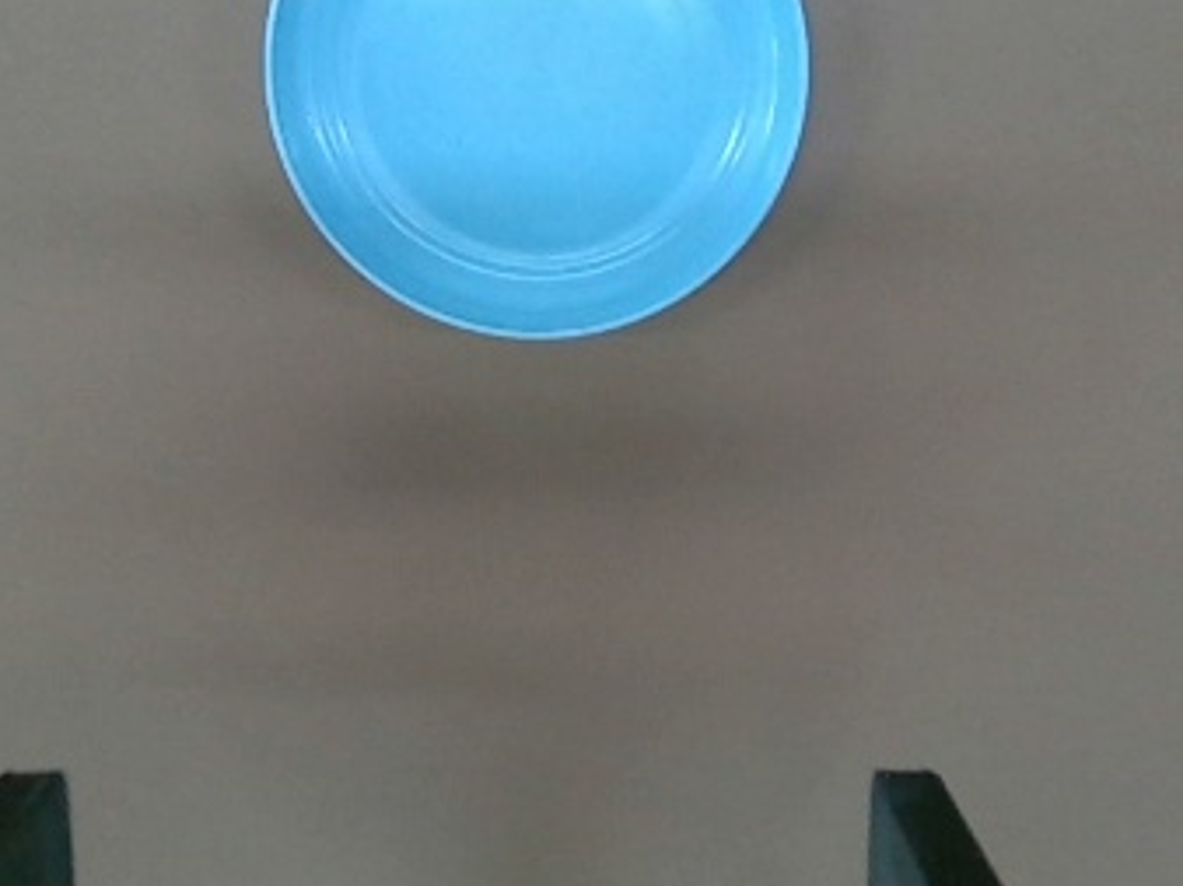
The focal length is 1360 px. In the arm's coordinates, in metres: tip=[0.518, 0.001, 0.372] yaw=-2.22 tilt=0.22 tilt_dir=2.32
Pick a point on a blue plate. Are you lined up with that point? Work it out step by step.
Blue plate: at (537, 47)
Going straight down, the gripper lands at: (567, 162)
Offset right in the image ≈ -0.010 m
Offset up in the image ≈ 0.044 m
Image right, in the arm's axes = (cos(yaw), sin(yaw)) = (cos(-2.22), sin(-2.22)) = (-0.605, -0.797)
Image up, in the arm's axes = (-sin(yaw), cos(yaw)) = (0.797, -0.605)
Move = offset right × image right + offset up × image up = -0.010 × (-0.605, -0.797) + 0.044 × (0.797, -0.605) = (0.041, -0.019) m
Goal = tip + move = (0.518, 0.001) + (0.041, -0.019) = (0.559, -0.018) m
Distance to move = √(0.041² + (-0.019)²) = 0.045 m
Lined up (within 0.02 m)? 0.045 ≥ 0.02, so no
